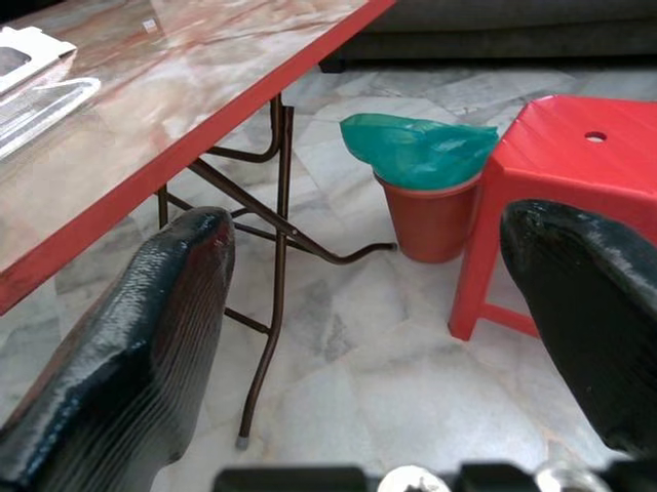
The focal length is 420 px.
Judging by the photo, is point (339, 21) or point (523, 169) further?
point (523, 169)

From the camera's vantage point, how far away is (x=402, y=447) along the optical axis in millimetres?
739

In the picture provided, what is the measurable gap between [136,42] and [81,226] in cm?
33.5

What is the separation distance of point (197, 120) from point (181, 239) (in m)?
0.22

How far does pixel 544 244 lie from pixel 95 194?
229 mm

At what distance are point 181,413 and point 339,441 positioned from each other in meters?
0.78

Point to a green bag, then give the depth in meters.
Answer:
(415, 149), 0.839 meters

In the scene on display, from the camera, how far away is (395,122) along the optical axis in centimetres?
86.9

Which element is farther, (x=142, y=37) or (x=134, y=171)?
(x=142, y=37)

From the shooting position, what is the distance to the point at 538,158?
0.61 metres

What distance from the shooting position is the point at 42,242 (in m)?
0.21

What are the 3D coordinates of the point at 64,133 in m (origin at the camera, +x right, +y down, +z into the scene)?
(-0.192, -0.079, 0.303)

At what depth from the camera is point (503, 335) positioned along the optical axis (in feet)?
2.77

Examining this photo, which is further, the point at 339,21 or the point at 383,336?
the point at 383,336

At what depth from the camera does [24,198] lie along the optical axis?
245mm

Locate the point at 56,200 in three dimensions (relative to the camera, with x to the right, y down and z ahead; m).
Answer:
(-0.153, -0.023, 0.235)

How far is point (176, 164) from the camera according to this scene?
10.26 inches

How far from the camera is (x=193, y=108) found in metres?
0.29
